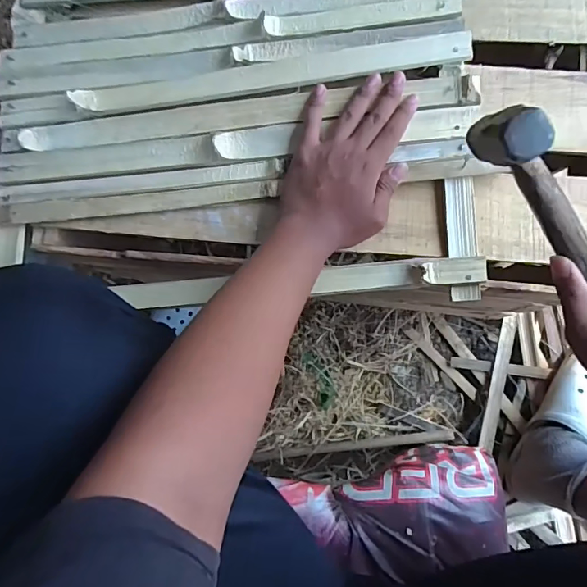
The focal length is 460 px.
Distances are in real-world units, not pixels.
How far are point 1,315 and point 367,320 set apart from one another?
0.56m

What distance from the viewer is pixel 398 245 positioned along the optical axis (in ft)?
1.49

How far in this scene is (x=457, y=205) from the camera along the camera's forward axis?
0.44m

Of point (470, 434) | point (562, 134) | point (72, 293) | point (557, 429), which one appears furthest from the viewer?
point (470, 434)

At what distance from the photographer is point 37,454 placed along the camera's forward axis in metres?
0.35

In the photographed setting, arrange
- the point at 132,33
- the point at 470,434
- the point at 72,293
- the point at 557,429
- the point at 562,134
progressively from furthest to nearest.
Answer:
the point at 470,434
the point at 557,429
the point at 132,33
the point at 562,134
the point at 72,293

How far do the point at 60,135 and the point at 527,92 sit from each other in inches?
19.43

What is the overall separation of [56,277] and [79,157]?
189 millimetres

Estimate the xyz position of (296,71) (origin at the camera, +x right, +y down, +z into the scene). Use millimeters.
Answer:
(4, -229, 461)

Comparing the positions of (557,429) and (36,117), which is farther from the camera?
(557,429)

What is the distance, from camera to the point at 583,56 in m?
0.46

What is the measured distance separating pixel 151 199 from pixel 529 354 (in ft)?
2.03

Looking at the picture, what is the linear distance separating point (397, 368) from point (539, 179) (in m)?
0.52

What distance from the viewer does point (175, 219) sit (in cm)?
48.5

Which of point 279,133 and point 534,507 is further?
point 534,507

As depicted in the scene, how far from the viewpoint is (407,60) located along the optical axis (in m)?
0.44

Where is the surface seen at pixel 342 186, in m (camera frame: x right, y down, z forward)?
(0.046, -0.101, 0.421)

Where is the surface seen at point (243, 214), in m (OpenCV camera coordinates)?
(-0.051, -0.083, 0.475)

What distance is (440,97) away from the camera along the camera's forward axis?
1.436 ft

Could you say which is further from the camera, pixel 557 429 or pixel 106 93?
pixel 557 429

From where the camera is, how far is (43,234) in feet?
1.67

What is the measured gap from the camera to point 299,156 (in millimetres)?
439

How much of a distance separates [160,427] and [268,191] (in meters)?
0.26
